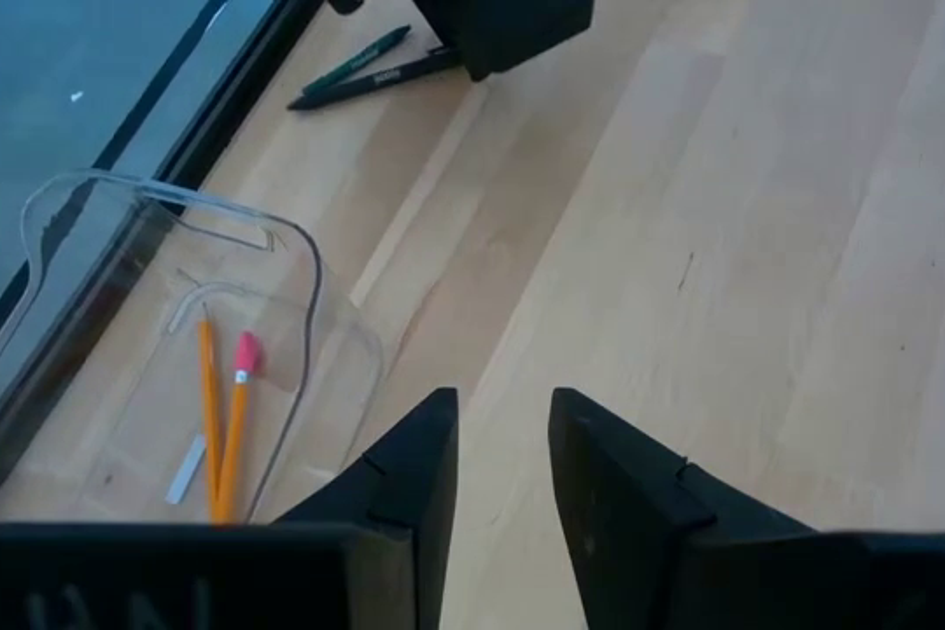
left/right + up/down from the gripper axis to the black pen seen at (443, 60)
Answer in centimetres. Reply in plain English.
Aligning the claw with the black pen seen at (443, 60) in the end effector's frame takes 1.9 centimetres left and 9.1 centimetres up.
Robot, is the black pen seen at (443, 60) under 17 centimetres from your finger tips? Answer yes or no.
no
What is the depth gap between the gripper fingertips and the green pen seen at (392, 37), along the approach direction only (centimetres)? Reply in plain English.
The axial distance from the jaws to the green pen seen at (392, 37) is 34.4 centimetres.
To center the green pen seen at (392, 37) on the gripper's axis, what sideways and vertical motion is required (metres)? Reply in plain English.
The alignment correction needed for the green pen seen at (392, 37) in the gripper's frame is 0.055 metres left and 0.107 metres up.
